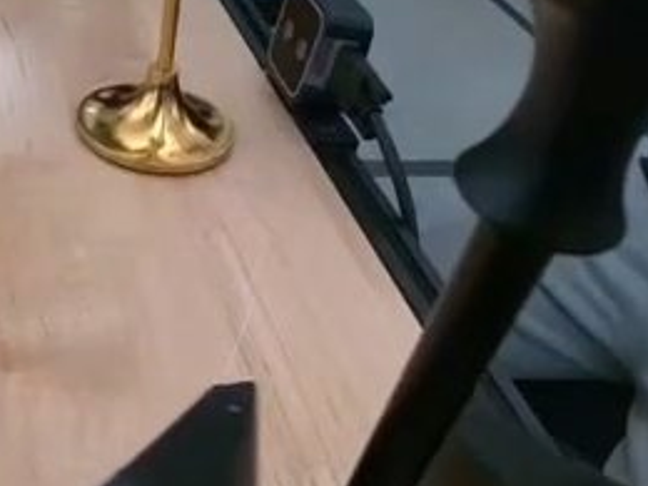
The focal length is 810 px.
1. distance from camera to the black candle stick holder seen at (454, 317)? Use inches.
About 2.4in.
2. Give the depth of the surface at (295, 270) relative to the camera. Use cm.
About 29.8cm.
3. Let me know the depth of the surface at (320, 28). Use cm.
About 35.2cm.
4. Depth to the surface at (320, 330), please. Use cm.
About 27.6cm.
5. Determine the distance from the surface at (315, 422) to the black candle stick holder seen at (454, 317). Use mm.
About 189mm.
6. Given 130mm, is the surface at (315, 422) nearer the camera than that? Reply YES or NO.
NO.
